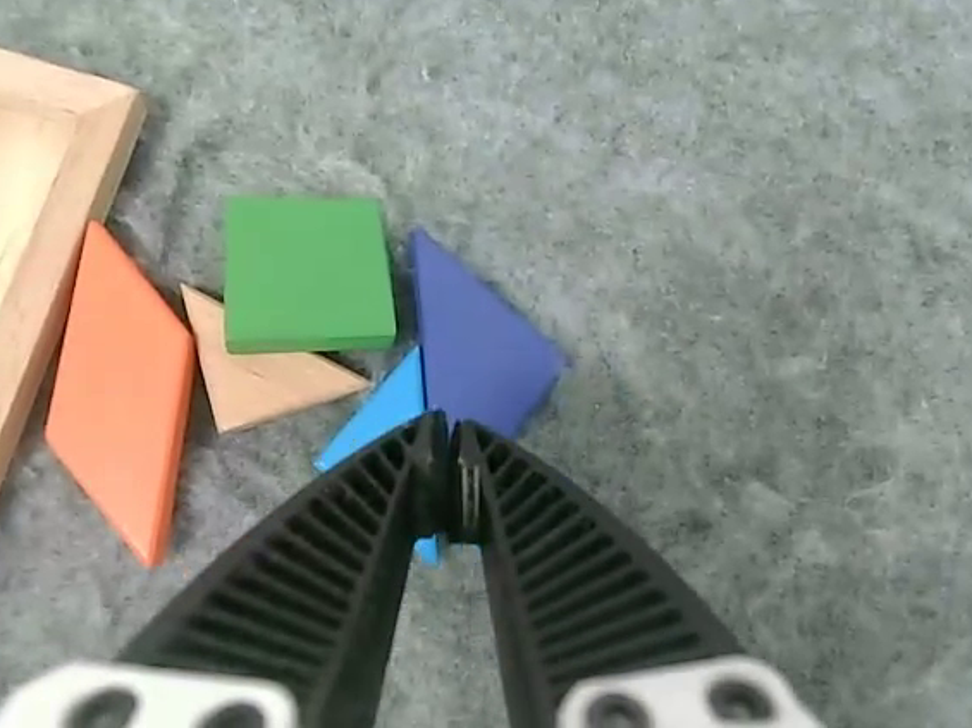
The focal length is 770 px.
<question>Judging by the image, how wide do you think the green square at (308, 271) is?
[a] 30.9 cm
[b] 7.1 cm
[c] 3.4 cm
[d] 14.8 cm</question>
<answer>c</answer>
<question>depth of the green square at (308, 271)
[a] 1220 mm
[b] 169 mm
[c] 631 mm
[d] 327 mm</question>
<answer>b</answer>
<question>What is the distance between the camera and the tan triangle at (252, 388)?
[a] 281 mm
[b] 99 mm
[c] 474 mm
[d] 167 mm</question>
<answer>d</answer>
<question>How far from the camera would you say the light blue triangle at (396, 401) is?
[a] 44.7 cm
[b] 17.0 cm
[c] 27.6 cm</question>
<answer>b</answer>
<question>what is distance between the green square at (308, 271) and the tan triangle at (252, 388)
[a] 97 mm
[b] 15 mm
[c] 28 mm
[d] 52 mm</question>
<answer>c</answer>
